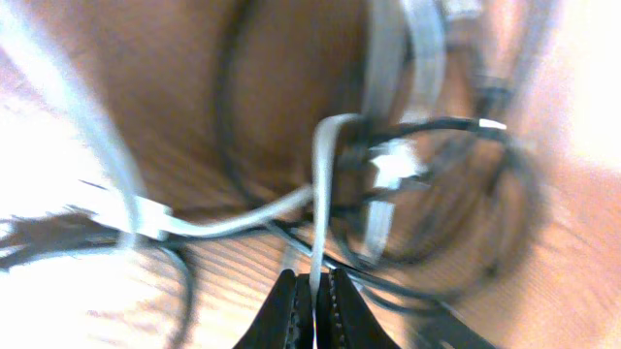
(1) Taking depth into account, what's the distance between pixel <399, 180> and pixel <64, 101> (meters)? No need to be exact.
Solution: 0.14
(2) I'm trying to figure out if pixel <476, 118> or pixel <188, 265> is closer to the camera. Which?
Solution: pixel <188, 265>
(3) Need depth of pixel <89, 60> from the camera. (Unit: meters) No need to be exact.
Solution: 0.09
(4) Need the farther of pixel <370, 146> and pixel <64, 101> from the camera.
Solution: pixel <370, 146>
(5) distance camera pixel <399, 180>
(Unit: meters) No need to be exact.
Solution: 0.17
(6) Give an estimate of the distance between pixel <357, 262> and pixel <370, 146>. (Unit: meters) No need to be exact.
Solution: 0.06
